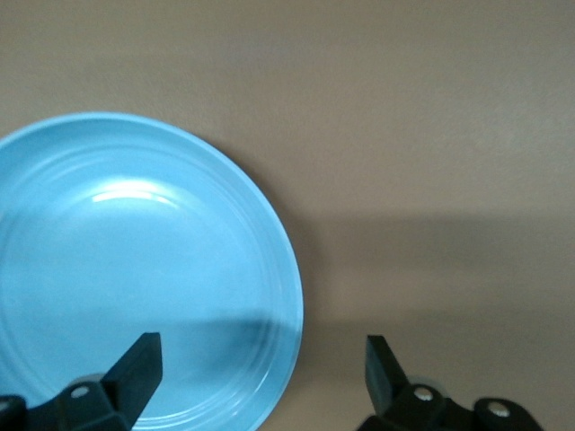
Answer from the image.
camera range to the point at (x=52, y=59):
19.1 cm
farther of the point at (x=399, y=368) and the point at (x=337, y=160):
the point at (x=337, y=160)
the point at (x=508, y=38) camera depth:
18.5 cm
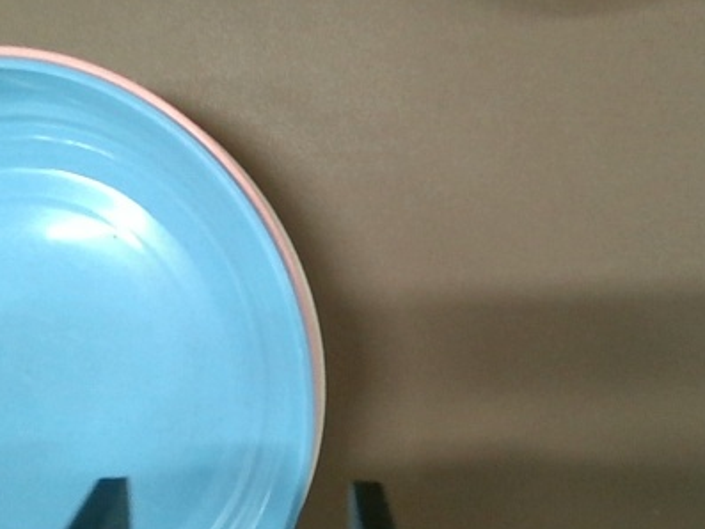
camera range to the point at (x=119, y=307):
22.5 cm
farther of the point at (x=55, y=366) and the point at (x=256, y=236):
the point at (x=55, y=366)
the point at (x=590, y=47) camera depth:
21.3 cm
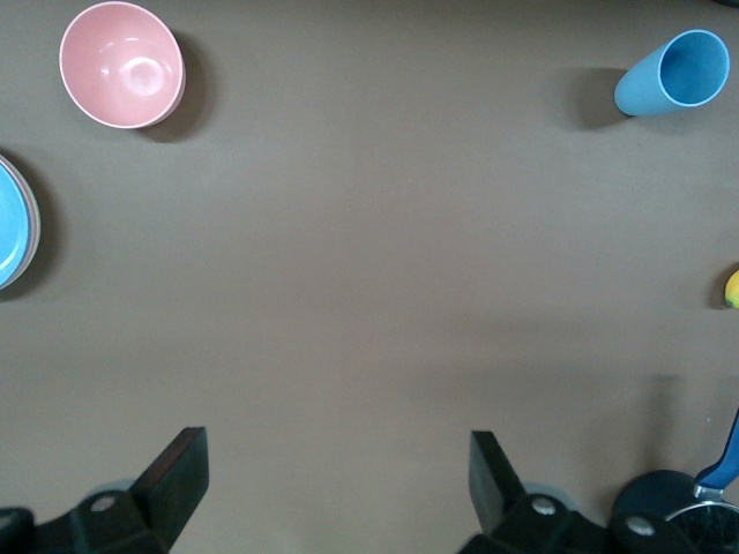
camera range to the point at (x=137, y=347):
60.2 cm
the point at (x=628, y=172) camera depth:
59.1 cm
